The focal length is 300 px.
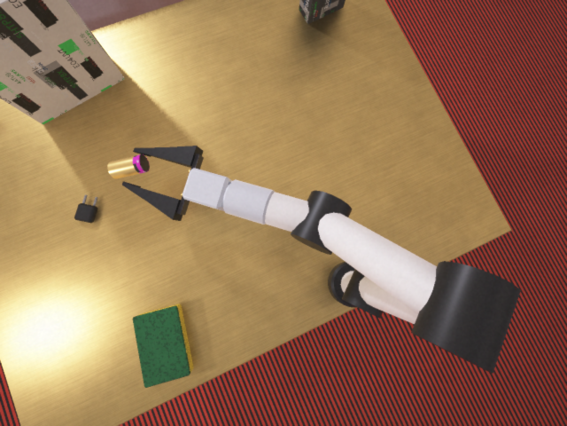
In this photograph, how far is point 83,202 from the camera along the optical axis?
1.750 ft

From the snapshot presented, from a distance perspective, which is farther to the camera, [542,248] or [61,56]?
[542,248]

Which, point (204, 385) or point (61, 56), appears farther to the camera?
point (204, 385)

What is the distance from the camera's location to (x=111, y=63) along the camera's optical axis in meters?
0.535

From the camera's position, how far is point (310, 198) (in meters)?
0.389

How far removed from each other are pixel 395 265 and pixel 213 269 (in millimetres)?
352

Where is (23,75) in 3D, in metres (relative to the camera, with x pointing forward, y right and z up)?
(0.461, -0.396, 0.209)

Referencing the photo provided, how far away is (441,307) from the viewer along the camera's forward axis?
0.227 metres

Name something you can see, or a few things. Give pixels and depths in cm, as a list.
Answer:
- charger [86,211]: 52.7 cm
- sponge [162,345]: 48.6 cm
- battery [128,166]: 43.1 cm

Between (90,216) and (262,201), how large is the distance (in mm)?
340

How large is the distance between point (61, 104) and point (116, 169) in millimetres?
237

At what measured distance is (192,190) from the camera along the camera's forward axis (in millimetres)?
402

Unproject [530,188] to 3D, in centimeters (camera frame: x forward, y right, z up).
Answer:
(148.4, 121.2, 12.0)

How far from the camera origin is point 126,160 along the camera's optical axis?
1.423 ft

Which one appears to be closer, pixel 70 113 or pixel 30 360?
pixel 30 360

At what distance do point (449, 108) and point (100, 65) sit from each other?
5.095 feet

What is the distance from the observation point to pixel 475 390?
4.318 ft

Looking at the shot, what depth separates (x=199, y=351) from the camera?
515 mm
